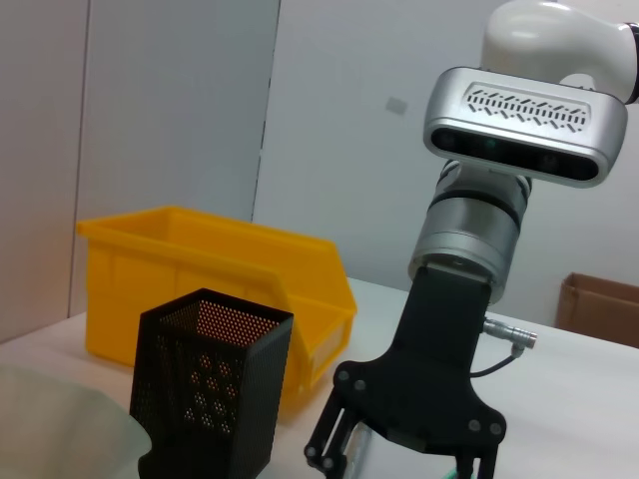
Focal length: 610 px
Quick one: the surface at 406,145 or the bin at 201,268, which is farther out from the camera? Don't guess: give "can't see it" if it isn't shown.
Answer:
The surface at 406,145
